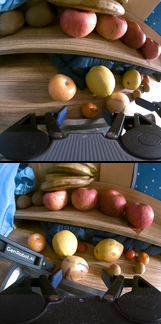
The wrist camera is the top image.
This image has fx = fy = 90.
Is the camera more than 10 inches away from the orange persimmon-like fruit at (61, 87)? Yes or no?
no

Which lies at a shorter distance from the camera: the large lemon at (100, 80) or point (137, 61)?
the large lemon at (100, 80)

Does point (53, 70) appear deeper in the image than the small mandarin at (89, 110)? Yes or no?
yes

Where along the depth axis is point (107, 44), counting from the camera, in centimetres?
about 17.4 centimetres

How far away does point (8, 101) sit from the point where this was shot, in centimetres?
about 13.4 centimetres

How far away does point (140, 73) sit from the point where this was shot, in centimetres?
about 24.6 centimetres

